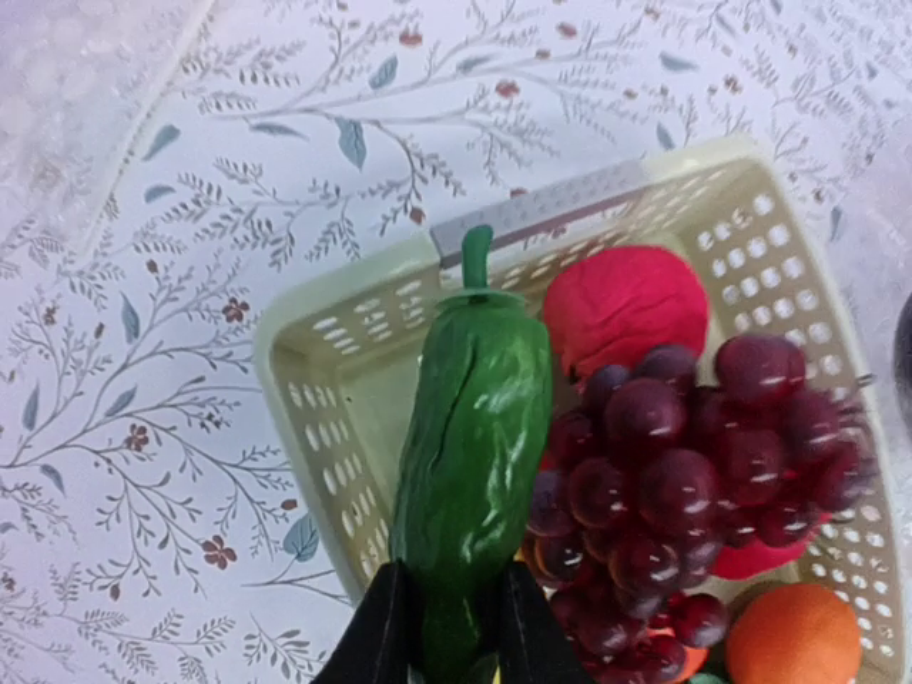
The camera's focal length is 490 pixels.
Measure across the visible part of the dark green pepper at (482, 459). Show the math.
Physical size ~ 2.5 cm
Edges: (405, 444), (537, 470)
Size in the image = sqrt((537 - 405)**2 + (470 - 444)**2) = 135 px
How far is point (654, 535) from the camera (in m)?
0.114
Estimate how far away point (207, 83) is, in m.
0.266
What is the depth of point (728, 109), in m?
0.273
